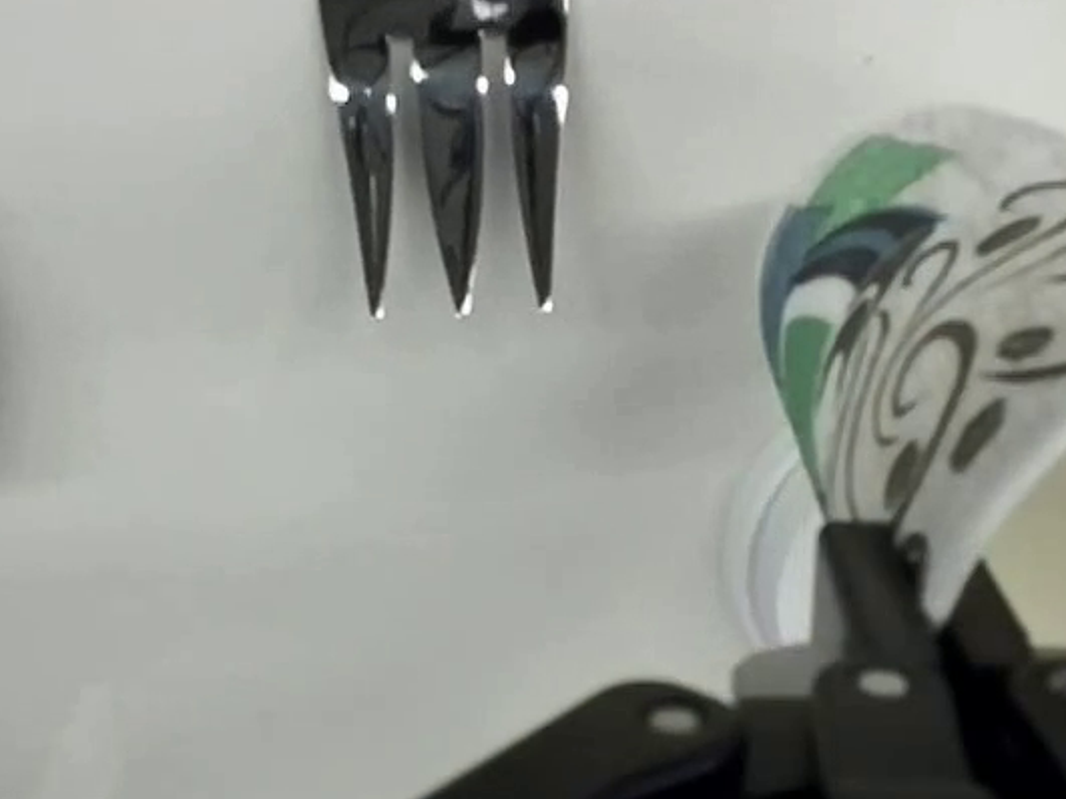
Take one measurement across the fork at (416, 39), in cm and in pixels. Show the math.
Actual span ~ 4.1 cm
Edges: (323, 41), (566, 36)
Span in pixels = sqrt((566 - 323)**2 + (41 - 36)**2) = 243 px
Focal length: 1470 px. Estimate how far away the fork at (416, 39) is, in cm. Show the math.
Depth = focal length * actual span / span in pixels = 1470 * 4.1 / 243 = 24.8 cm
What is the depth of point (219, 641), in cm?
32.1
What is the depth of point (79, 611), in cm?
31.4
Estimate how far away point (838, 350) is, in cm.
19.4
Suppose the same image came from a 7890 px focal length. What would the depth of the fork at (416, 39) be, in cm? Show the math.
Depth = focal length * actual span / span in pixels = 7890 * 4.1 / 243 = 133.1 cm
